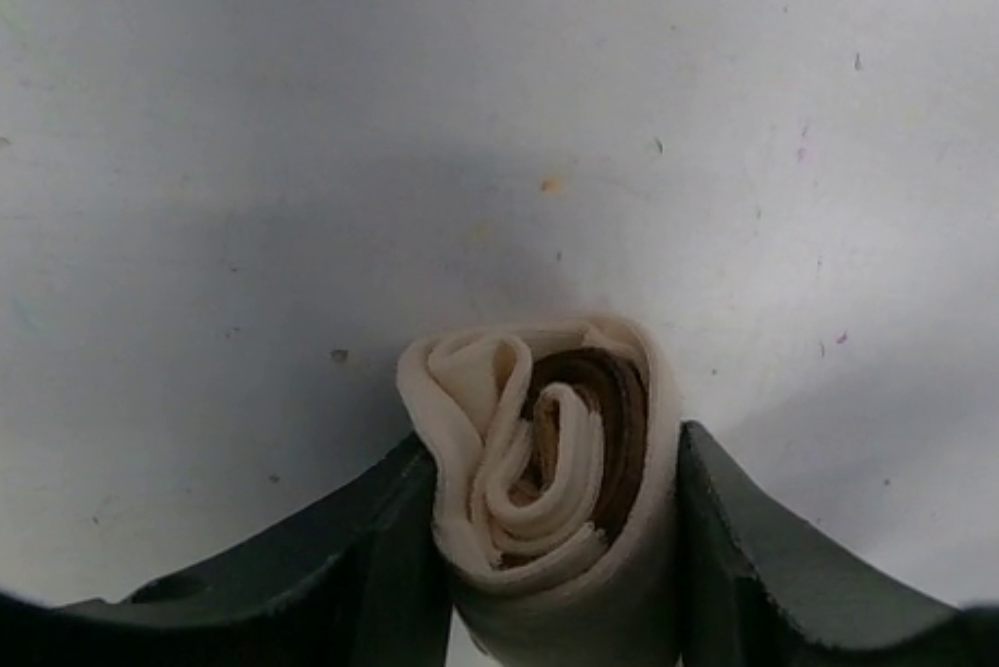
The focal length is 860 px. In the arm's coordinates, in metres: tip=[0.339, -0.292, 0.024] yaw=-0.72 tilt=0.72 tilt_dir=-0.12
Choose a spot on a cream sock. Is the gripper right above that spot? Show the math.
Cream sock: at (510, 416)
Where the gripper would land: (528, 397)
Error right in the image ≈ -0.015 m
Error up in the image ≈ 0.014 m (measured in the arm's xy plane; from this camera angle, the point appears below the landing spot)
Image right, in the arm's axes = (cos(yaw), sin(yaw)) = (cos(-0.72), sin(-0.72)) = (0.752, -0.659)
Image up, in the arm's axes = (-sin(yaw), cos(yaw)) = (0.659, 0.752)
Move = error right × image right + error up × image up = -0.015 × (0.752, -0.659) + 0.014 × (0.659, 0.752) = (-0.002, 0.020) m
New position = tip + move = (0.339, -0.292) + (-0.002, 0.020) = (0.337, -0.272) m
Distance to move = √((-0.002)² + 0.020²) = 0.02010 m
Lined up (within 0.02 m)? 0.02010 ≥ 0.02, so no
